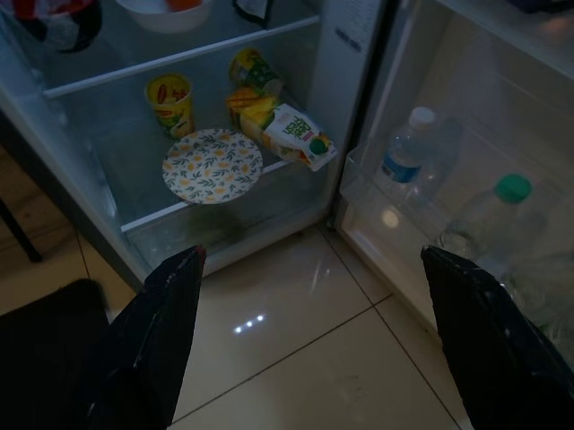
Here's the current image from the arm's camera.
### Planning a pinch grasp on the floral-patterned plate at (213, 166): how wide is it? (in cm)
~14.9cm

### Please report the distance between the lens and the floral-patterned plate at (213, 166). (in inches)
~21.4in

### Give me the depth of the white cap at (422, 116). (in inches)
~16.3in

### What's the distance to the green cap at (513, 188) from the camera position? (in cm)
~37.7cm

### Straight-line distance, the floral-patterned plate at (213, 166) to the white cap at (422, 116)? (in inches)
~11.9in

